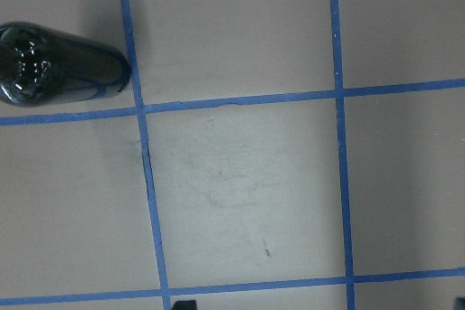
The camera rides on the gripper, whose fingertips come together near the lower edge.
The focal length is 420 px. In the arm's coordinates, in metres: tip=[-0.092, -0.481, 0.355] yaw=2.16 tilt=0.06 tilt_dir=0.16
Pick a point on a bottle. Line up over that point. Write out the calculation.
Bottle: at (47, 66)
Spot straight below the gripper: (307, 158)
Offset right in the image ≈ -0.218 m
Offset up in the image ≈ 0.105 m
Image right, in the arm's axes = (cos(yaw), sin(yaw)) = (cos(2.16), sin(2.16)) = (-0.556, 0.831)
Image up, in the arm's axes = (-sin(yaw), cos(yaw)) = (-0.831, -0.556)
Move = offset right * image right + offset up * image up = -0.218 * (-0.556, 0.831) + 0.105 * (-0.831, -0.556) = (0.034, -0.240) m
Goal = tip + move = (-0.092, -0.481) + (0.034, -0.240) = (-0.058, -0.721) m
Distance to move = sqrt(0.034^2 + (-0.240)^2) = 0.242 m
Lined up before moving (within 0.02 m)? 0.242 >= 0.02, so no
